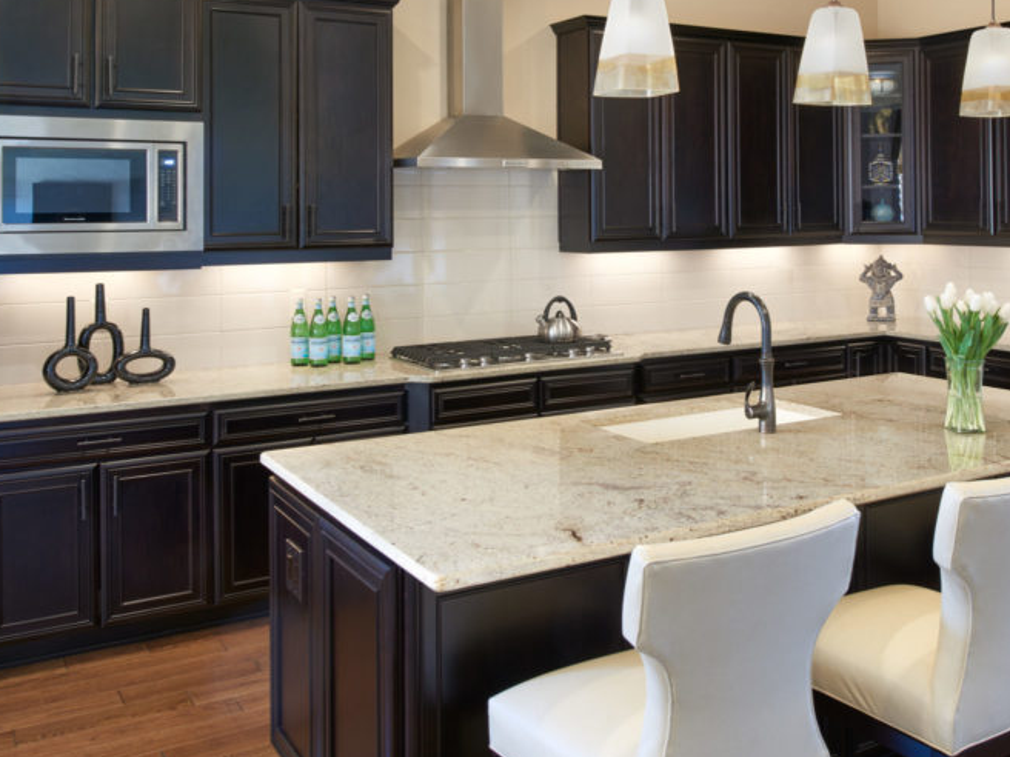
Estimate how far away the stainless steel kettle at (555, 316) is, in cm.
535.5
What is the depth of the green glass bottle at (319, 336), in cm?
483.8
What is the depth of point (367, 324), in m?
4.93
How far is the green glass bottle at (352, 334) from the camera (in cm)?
489.1
